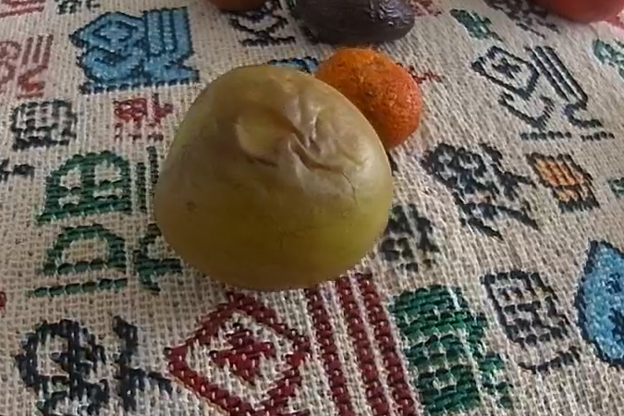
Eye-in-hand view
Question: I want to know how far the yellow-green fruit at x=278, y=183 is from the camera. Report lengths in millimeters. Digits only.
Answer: 103

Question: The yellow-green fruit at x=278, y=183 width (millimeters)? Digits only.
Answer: 47

